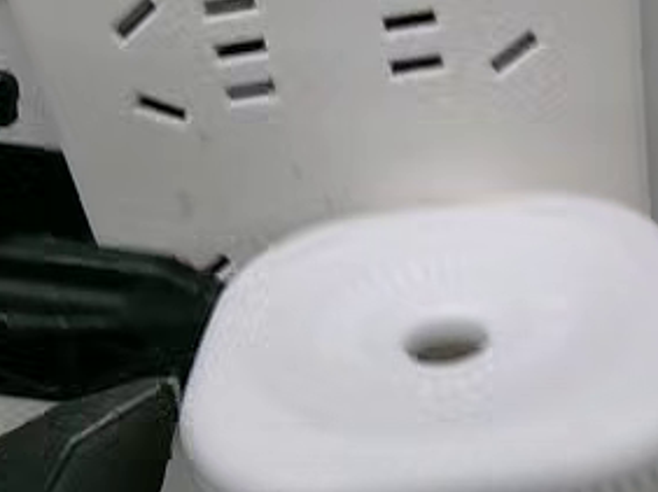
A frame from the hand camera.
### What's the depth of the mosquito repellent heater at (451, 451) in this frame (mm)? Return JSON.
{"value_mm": 79}

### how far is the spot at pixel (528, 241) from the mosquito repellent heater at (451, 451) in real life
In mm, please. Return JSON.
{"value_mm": 42}

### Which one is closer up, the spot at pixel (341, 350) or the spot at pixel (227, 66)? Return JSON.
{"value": "spot at pixel (341, 350)"}

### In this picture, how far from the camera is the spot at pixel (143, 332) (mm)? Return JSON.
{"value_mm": 137}

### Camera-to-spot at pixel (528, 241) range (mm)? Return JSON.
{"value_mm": 113}

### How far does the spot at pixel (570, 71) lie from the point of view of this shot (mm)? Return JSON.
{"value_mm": 125}

